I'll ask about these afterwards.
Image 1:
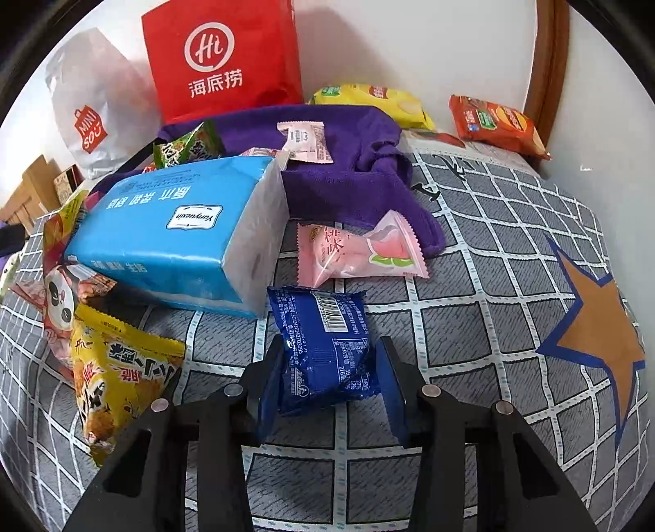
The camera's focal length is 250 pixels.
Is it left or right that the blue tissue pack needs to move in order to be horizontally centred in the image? right
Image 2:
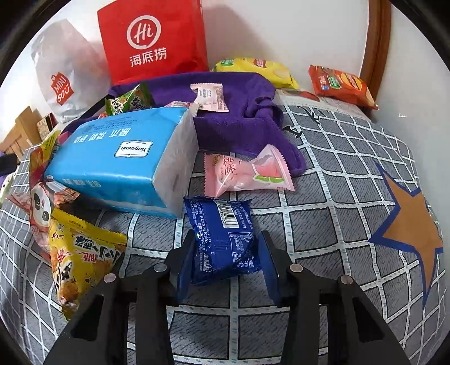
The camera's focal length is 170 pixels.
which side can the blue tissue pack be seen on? left
